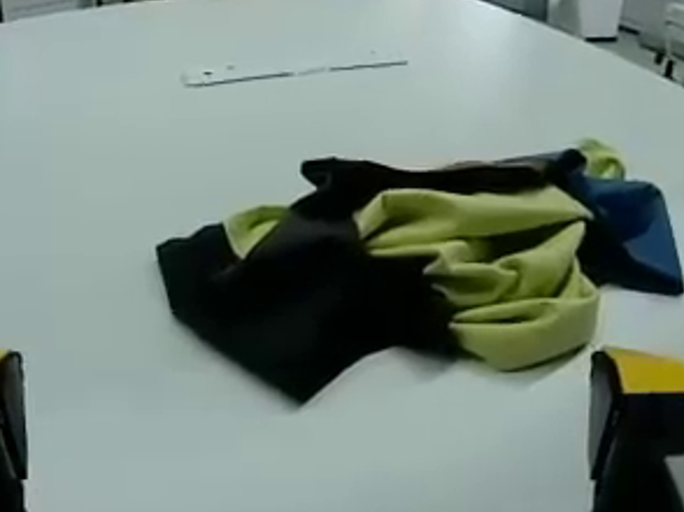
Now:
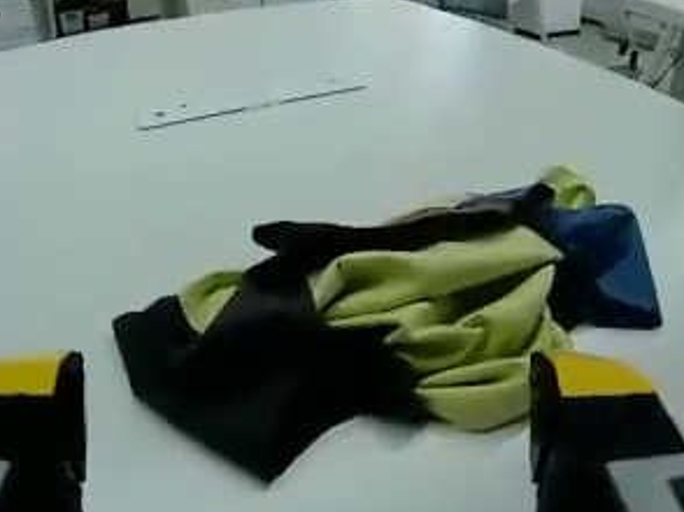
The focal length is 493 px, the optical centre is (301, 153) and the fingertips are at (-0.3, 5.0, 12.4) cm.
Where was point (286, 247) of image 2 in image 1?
[332, 182]
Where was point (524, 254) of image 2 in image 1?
[556, 209]
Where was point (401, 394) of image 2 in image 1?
[435, 327]
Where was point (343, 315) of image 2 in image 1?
[384, 245]
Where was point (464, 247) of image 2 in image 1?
[500, 198]
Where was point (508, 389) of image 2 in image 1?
[538, 329]
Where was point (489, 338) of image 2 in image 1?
[522, 281]
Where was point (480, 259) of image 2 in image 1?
[515, 207]
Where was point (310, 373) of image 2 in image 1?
[350, 295]
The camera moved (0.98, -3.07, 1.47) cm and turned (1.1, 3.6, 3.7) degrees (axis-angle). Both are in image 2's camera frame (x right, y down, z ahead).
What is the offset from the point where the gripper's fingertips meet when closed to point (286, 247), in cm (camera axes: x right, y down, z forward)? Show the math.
Match in image 1: (332, 182)
Lens distortion: small
With the camera's turn undone = (332, 182) rotated by (-1.1, -3.6, -3.7) degrees = (303, 190)
Shift in y = 190 − 247 = -57 px
Pixels from centre = 190 − 153 = 37 px
Depth = (focal length × move down − pixels from centre × move ahead) ÷ shift = (493 × (-3.07) − 37 × 1.47) ÷ (-57) = (-1513.51 − 54.39) ÷ (-57) = -1567.9 ÷ (-57) = 27.5 cm
Right of the camera = (x − centre x) × depth ÷ focal length = (286 − 301) × 27.5 ÷ 493 = -0.8 cm
Down from the camera = (y − centre y) × depth ÷ focal length = (247 − 153) × 27.5 ÷ 493 = 5.2 cm
From the fingertips = (right, down, depth) − fingertips = (-0.8, 5.2, 27.5) − (-0.3, 5.0, 12.4) = (-0.5, 0.2, 15.1) cm
Is that point where the fingertips would close? no
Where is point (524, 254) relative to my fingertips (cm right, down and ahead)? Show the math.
Match in image 1: (556, 209)
Lens distortion: too large to triangulate
Estimated depth ≈ 26.8 cm
Right of the camera ≈ 13.3 cm
Down from the camera ≈ 6.1 cm
From the fingertips = (right, down, depth) − fingertips = (13.3, 6.1, 26.8) − (-0.3, 5.0, 12.4) = (13.6, 1.1, 14.4) cm
Is that point where the fingertips would close? no
